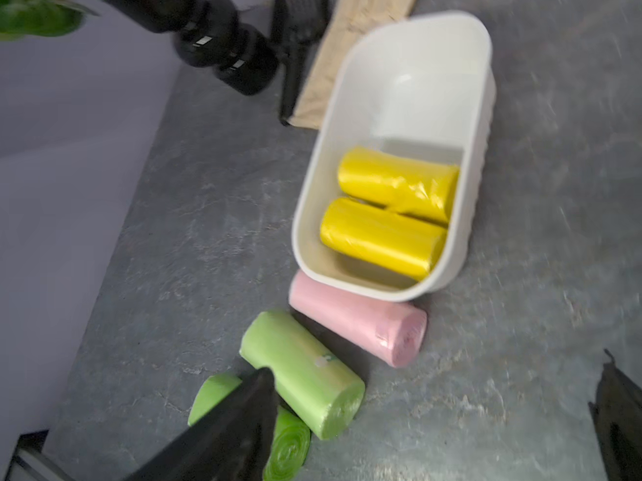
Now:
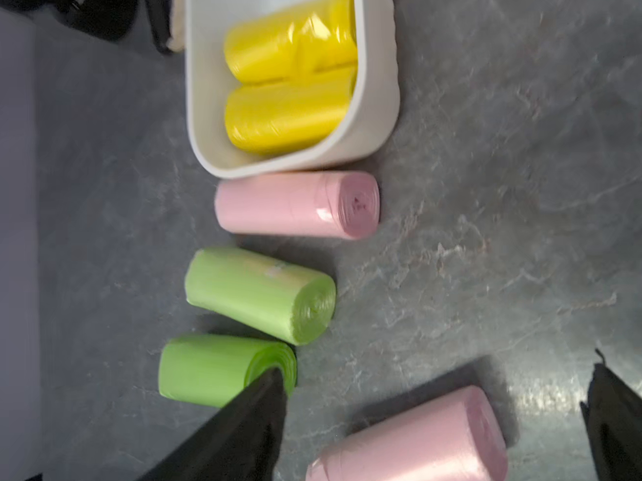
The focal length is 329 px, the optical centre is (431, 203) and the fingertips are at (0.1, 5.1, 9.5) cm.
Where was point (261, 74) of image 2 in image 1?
[360, 192]
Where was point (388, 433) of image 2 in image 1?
out of view
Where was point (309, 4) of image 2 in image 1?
[421, 166]
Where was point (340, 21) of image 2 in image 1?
[439, 192]
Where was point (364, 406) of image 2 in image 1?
out of view
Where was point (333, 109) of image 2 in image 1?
[413, 257]
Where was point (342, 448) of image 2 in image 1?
out of view
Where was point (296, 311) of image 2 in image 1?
[330, 411]
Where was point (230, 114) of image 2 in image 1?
[328, 218]
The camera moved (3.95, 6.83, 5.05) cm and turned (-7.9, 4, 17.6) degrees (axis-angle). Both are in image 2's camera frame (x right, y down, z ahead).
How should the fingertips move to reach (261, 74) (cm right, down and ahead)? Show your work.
In image 1: (360, 192)
Lens distortion: small, but non-square pixels can throw off triangulation
Depth by eye ≈ 25.8 cm
Right of the camera ≈ -13.4 cm
Down from the camera ≈ -9.4 cm
Offset = (right, down, depth) - fingertips = (-13.4, -9.4, 25.8) - (0.1, 5.1, 9.5) = (-13.5, -14.5, 16.3) cm
If I closed now, would that point be between the fingertips? no
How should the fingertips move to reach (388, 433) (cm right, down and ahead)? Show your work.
In image 1: out of view, so can't triangulate
Depth by eye ≈ 20.3 cm
Right of the camera ≈ -2.6 cm
Down from the camera ≈ 13.2 cm
Offset = (right, down, depth) - fingertips = (-2.6, 13.2, 20.3) - (0.1, 5.1, 9.5) = (-2.7, 8.1, 10.8) cm
If I closed now, would that point be between the fingertips? no
